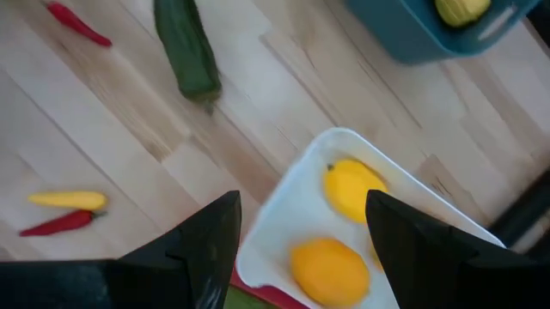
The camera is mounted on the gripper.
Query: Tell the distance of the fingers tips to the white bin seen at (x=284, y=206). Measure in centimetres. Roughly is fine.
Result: 18 centimeters.
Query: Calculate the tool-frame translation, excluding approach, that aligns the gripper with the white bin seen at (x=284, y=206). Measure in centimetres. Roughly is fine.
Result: Left 1 centimeter, down 9 centimeters.
